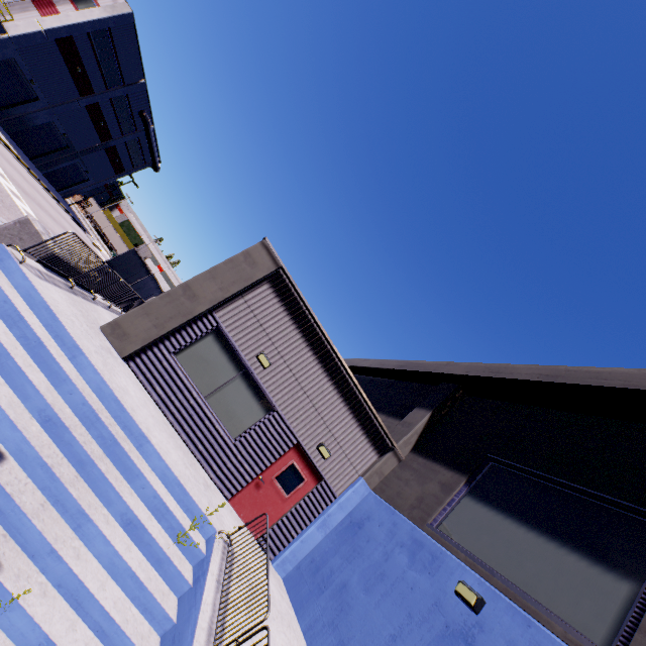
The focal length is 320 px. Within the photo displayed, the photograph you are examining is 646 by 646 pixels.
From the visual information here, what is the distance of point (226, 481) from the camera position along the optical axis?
9.05 metres

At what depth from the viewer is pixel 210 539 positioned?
20.5ft

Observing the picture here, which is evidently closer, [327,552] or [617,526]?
[617,526]

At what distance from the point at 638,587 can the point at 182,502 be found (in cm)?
782

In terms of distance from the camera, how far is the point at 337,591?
7.84m

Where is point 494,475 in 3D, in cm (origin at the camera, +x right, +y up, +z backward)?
(448, -401, -846)

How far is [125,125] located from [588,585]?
55.2 meters

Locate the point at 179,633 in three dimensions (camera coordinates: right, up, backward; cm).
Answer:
(-201, -434, -452)

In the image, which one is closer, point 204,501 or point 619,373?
point 204,501

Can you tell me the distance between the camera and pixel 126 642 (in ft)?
13.4

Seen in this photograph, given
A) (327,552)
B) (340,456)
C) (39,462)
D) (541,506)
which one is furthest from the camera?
(340,456)

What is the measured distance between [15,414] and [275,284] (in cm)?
672

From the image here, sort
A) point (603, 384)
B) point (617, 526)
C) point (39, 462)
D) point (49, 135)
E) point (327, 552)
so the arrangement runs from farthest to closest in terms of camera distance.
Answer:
1. point (49, 135)
2. point (327, 552)
3. point (603, 384)
4. point (617, 526)
5. point (39, 462)

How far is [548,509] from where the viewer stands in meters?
6.95

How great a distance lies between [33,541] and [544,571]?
8110 millimetres

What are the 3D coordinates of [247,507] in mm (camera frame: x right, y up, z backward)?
(-2163, -5298, -9289)

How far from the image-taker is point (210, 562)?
558cm

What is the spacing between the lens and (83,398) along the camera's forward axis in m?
5.38

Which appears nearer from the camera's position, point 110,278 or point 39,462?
point 39,462

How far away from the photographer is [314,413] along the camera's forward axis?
10148 millimetres

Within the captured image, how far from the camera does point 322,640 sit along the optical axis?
23.0 ft

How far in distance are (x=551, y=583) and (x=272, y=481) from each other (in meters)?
6.79

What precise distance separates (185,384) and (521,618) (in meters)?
8.59
